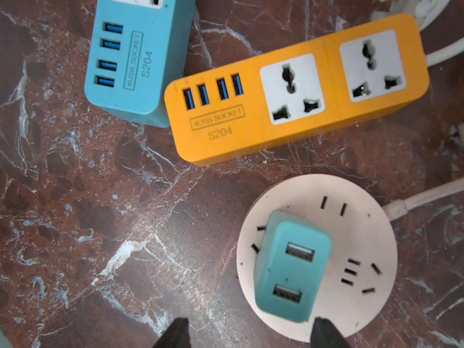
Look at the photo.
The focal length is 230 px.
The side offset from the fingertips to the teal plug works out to 2 centimeters right.
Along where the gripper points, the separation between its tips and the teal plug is 2 centimeters.
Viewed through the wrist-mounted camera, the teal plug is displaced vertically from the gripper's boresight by 2 centimeters up.
